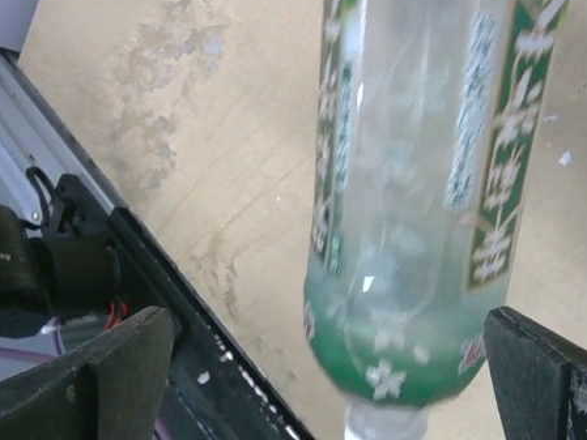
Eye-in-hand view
**Should a centred tool travel towards or away from the right side of the frame to grab the green floral bottle at x=443, y=7?**
towards

**After flipping this image so left swaps with right, is the green floral bottle at x=443, y=7 on the right or left?**
left

